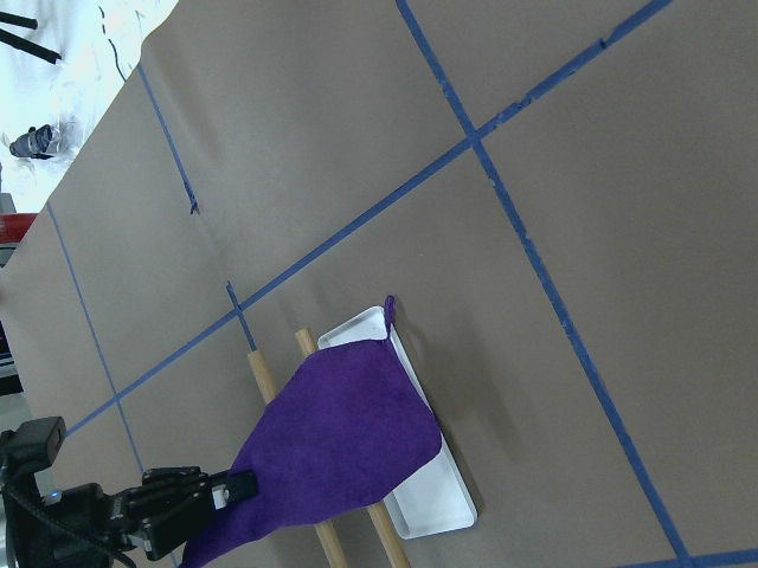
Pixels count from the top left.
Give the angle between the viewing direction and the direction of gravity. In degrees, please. 38 deg.
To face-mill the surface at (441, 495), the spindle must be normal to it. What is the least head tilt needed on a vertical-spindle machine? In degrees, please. 0 deg.
